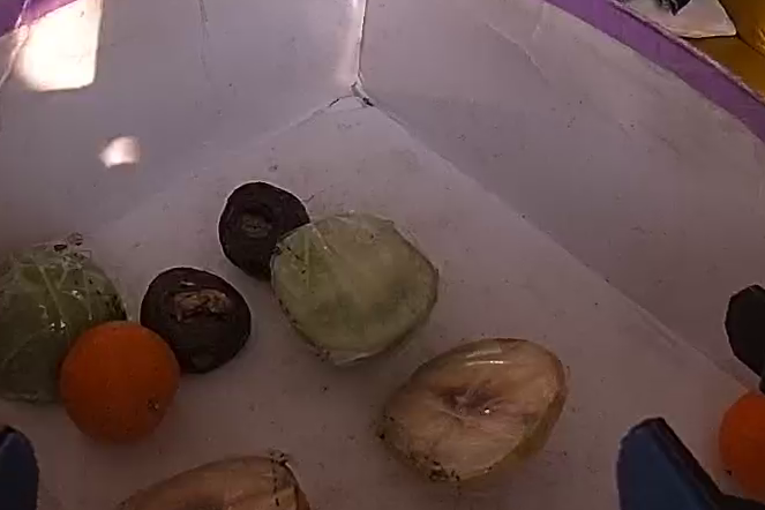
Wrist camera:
From the camera's view, would pushing the small orange seen at [117, 382] on its left side make it slide toward the greener fruit seen at [354, 283]?
Yes
Which side edge of the image does the greener fruit seen at [354, 283] manage to be nearer to than the small orange seen at [117, 382], right or left?
Right
